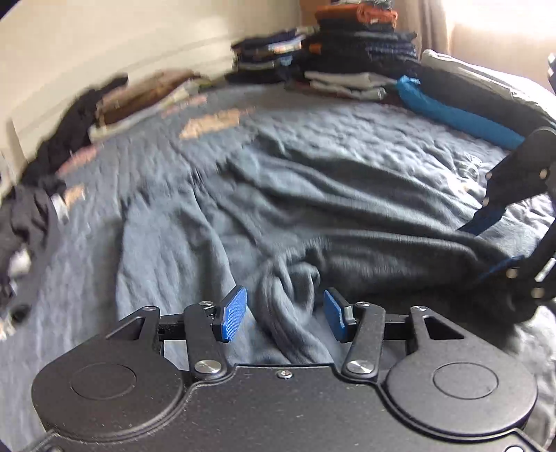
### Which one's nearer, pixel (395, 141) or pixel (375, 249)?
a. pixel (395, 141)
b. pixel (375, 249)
b

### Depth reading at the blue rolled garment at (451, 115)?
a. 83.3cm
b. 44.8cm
b

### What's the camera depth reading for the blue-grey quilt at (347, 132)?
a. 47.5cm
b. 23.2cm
a

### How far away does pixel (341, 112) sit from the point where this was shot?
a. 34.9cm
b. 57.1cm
b

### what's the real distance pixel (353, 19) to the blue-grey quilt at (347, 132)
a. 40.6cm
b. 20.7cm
a

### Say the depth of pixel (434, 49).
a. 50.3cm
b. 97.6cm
b

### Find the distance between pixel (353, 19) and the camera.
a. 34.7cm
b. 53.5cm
b

